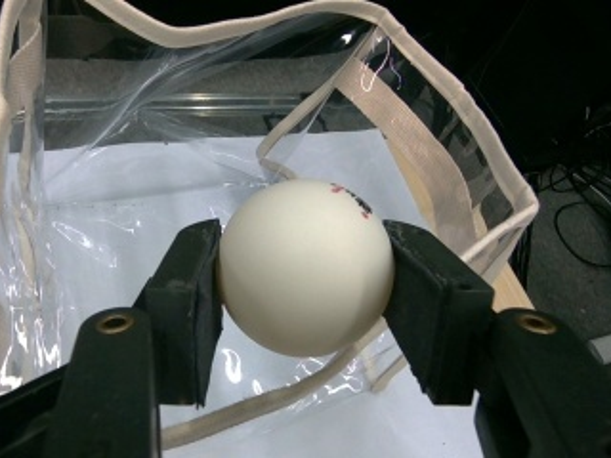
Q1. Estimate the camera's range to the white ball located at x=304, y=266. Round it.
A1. 8cm.

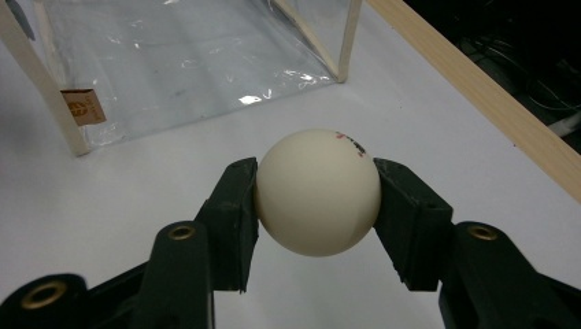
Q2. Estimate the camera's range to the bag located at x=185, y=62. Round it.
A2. 29cm.

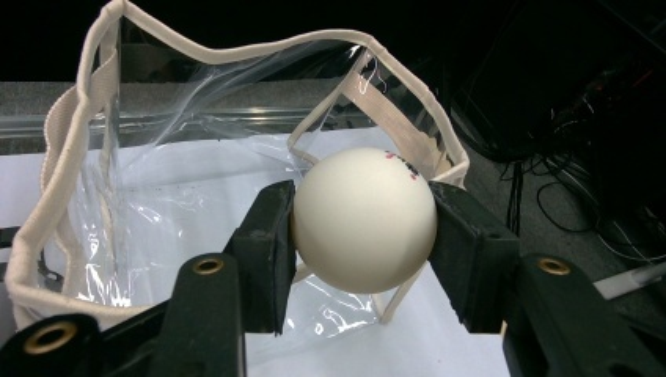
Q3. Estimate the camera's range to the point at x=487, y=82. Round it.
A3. 140cm.

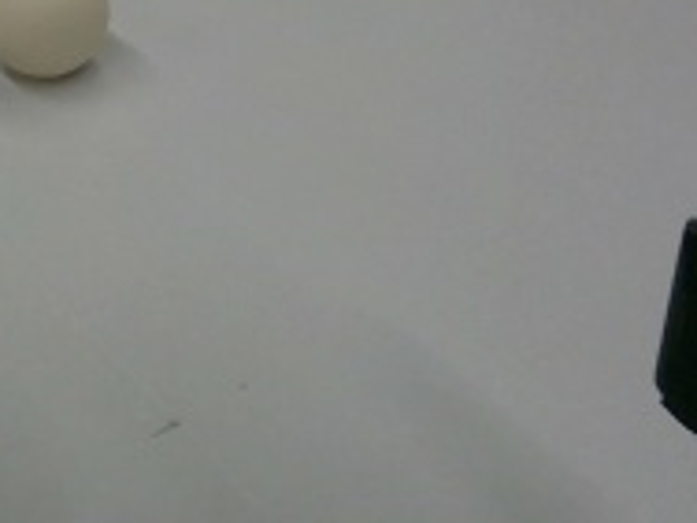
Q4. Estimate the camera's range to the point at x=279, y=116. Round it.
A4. 24cm.

